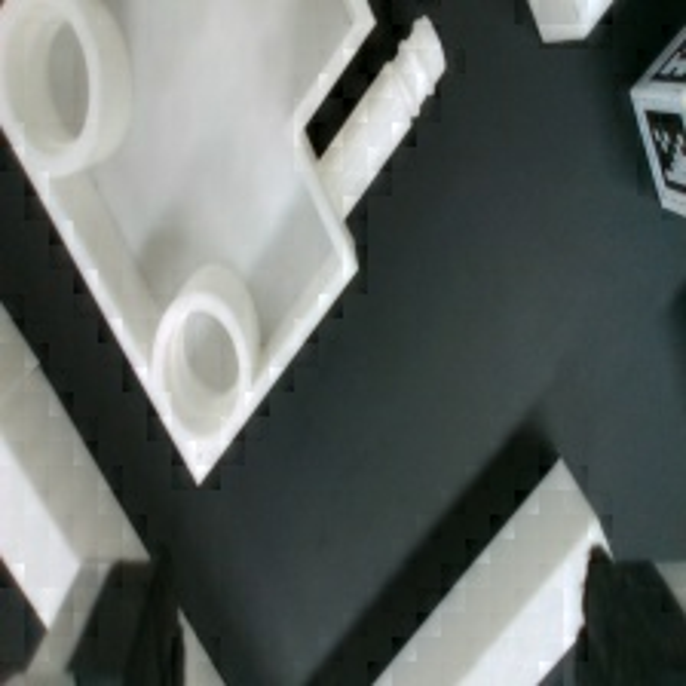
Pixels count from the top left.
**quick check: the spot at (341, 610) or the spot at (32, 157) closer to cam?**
The spot at (32, 157)

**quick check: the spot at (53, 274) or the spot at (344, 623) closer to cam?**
The spot at (53, 274)

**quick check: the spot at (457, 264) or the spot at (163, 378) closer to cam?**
The spot at (163, 378)

